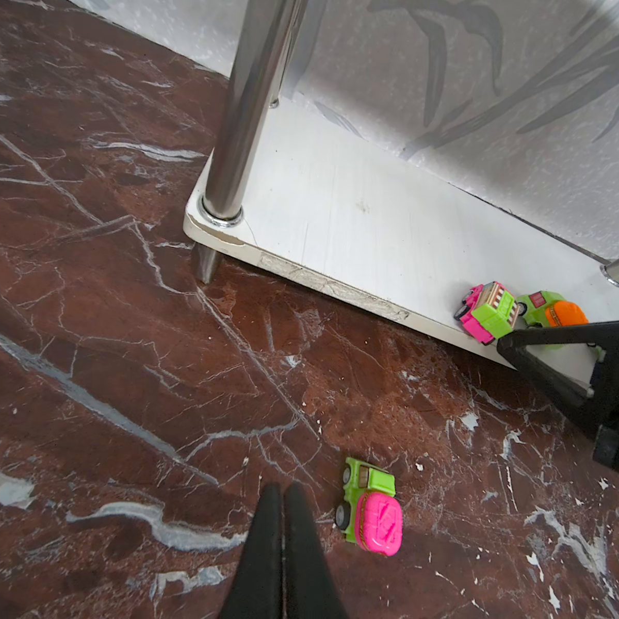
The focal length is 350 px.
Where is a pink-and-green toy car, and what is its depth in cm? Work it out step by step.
Location: (370, 512)
Opposite edges: (343, 501), (402, 512)
Size in the image = sqrt((402 - 343)^2 + (512 - 501)^2) = 60 px
Physical size: about 3.6 cm
Distance = focal length * physical size / size in the image = 350 * 3.6 / 60 = 21.0 cm
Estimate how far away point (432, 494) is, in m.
0.261
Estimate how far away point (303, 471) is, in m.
0.234
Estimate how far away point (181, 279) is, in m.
0.273
